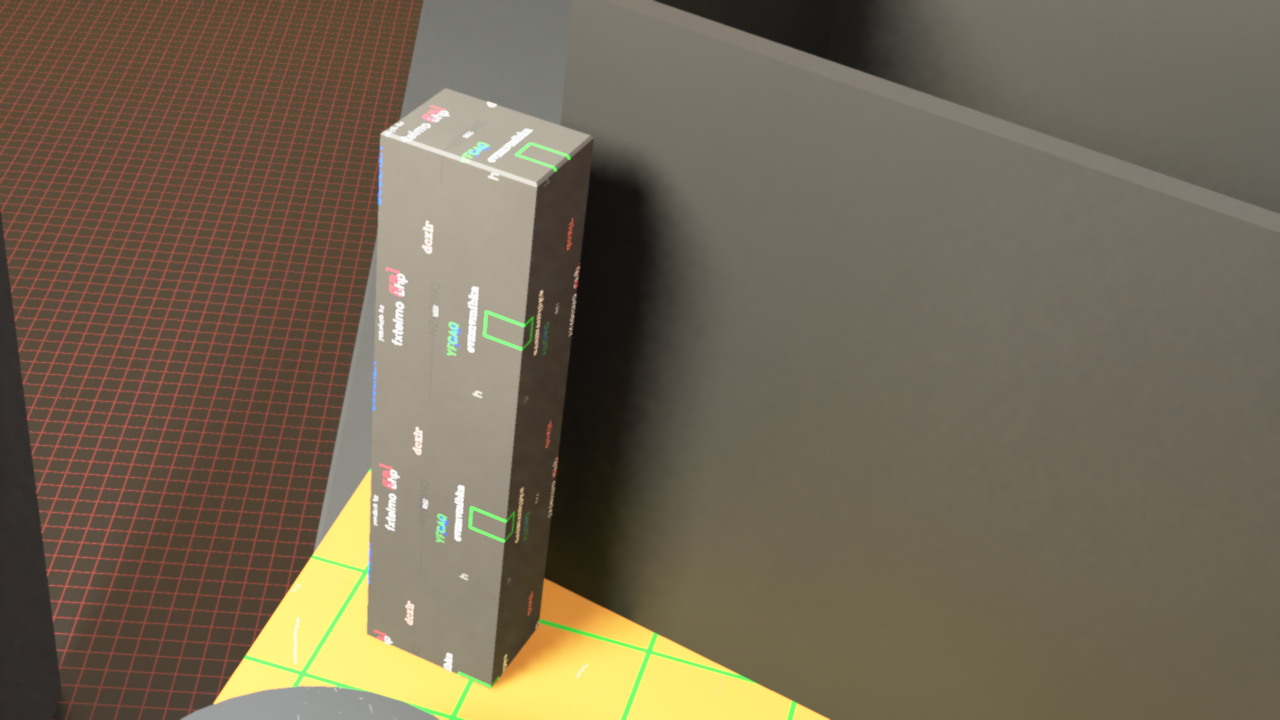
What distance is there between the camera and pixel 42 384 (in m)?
2.052

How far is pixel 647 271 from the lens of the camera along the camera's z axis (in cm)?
49.3

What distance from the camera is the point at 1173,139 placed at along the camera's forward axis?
0.590 metres

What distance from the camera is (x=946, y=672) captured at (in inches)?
19.97

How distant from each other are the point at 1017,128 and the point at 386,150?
0.167 m

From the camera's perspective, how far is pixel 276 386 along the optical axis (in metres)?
2.105

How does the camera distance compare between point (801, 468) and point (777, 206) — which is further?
point (801, 468)

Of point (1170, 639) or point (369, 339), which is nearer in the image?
point (1170, 639)

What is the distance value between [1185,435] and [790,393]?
11.5 cm

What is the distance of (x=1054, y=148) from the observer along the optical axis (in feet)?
1.354

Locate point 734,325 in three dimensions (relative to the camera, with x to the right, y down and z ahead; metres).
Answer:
(0.028, -0.010, 0.486)

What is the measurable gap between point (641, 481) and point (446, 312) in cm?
10.7

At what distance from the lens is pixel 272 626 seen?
0.547 metres

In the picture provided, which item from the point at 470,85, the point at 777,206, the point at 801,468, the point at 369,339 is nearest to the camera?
the point at 777,206

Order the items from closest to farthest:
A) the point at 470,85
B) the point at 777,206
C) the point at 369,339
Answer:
1. the point at 777,206
2. the point at 369,339
3. the point at 470,85

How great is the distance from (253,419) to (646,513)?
62.25 inches

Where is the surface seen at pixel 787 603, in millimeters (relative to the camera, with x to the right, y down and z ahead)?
(48, 79, 528)

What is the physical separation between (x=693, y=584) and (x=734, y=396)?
8.0 cm

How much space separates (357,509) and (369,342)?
10.7 cm

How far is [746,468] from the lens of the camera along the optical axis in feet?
1.672

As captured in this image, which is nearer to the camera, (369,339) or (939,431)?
(939,431)

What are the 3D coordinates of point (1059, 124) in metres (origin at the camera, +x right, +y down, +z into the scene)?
(0.157, -0.088, 0.609)

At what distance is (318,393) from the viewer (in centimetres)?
210.3
